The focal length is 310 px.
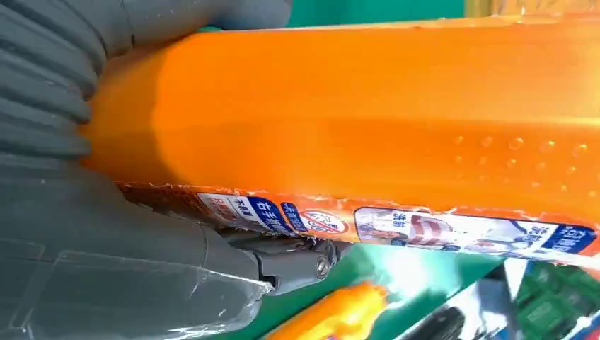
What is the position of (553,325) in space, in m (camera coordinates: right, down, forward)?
(1.654, 1.002, 1.982)

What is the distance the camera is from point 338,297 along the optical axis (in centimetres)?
42.7

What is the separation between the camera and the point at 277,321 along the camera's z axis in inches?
17.07

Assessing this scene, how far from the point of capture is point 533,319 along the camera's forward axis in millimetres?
2026

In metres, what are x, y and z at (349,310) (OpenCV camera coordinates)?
(0.066, 0.187, 0.412)

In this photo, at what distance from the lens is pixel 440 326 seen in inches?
26.19

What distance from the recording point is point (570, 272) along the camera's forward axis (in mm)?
2211

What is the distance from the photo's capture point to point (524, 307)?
2095 mm

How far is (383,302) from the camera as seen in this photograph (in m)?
0.436

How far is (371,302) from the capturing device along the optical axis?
16.70 inches

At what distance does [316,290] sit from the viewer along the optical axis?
1.465 ft

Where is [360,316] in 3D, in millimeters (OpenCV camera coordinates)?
(82, 196, 414)

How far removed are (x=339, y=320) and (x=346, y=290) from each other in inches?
1.76
